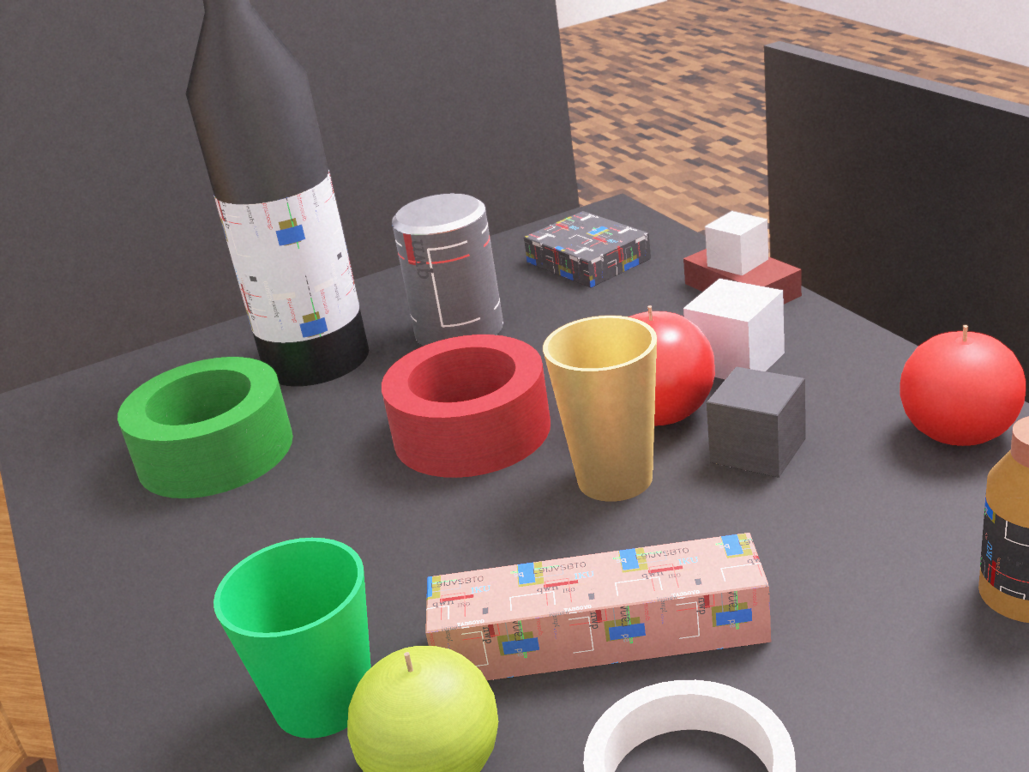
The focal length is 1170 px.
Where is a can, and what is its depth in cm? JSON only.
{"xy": [448, 268], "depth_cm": 90.5}
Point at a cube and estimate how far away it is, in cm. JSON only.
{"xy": [756, 421], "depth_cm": 72.9}
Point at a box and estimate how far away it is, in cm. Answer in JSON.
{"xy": [587, 248], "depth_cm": 102.4}
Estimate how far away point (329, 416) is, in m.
0.89
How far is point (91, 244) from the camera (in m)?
1.10
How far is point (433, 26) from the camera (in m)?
1.16
